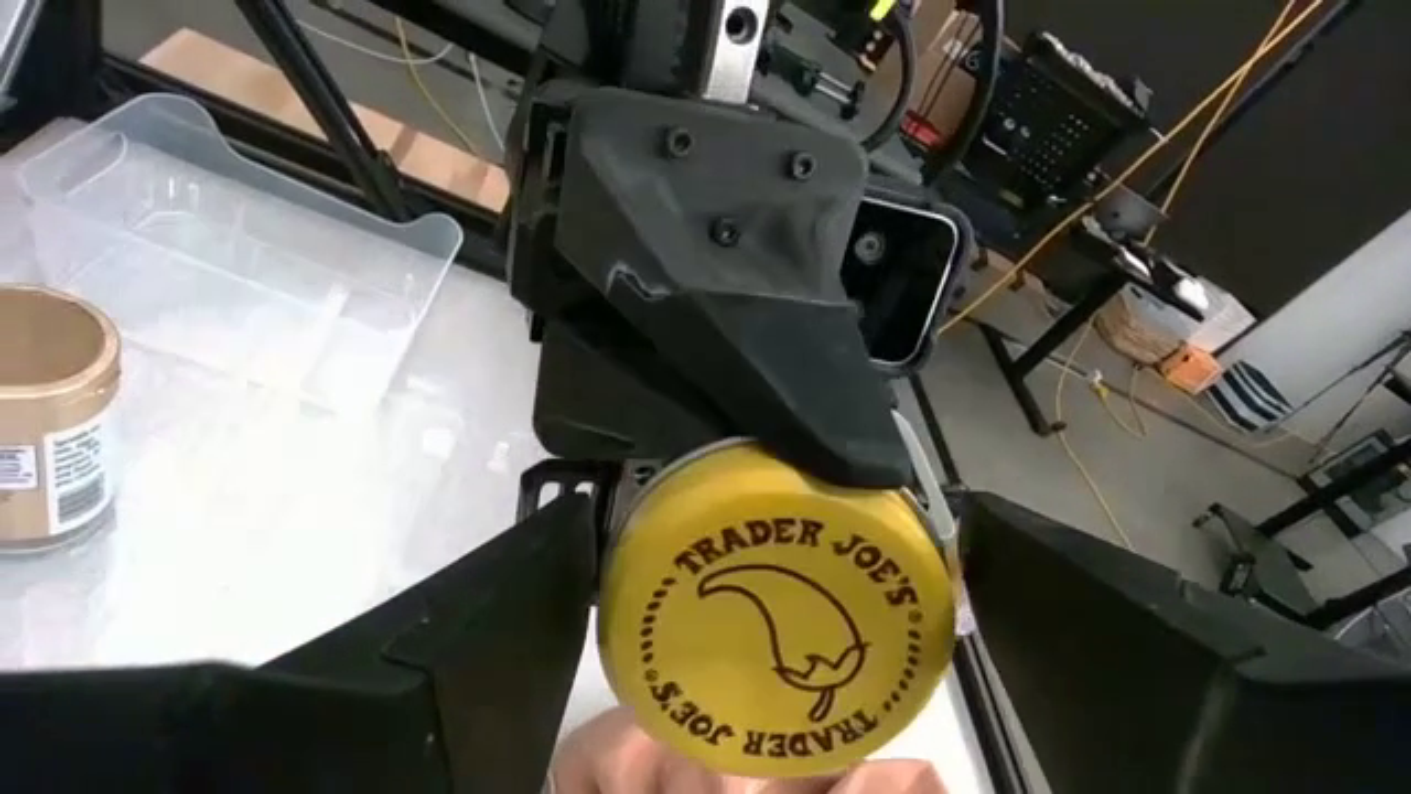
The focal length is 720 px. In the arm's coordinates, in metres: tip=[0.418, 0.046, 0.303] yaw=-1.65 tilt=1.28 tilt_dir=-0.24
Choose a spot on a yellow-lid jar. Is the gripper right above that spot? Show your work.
Yellow-lid jar: at (777, 612)
Spot straight below the gripper: (790, 520)
Offset right in the picture ≈ -0.005 m
Offset up in the picture ≈ -0.017 m
Picture right, in the arm's axes = (cos(yaw), sin(yaw)) = (cos(-1.65), sin(-1.65)) = (-0.079, -0.997)
Picture up, in the arm's axes = (-sin(yaw), cos(yaw)) = (0.997, -0.079)
Move = offset right × picture right + offset up × picture up = -0.005 × (-0.079, -0.997) + (-0.017) × (0.997, -0.079) = (-0.017, 0.006) m
Target = tip + move = (0.418, 0.046) + (-0.017, 0.006) = (0.401, 0.052) m
Length of the move = √((-0.017)² + 0.006²) = 0.018 m
Lined up (within 0.02 m)? 0.018 < 0.02, so yes
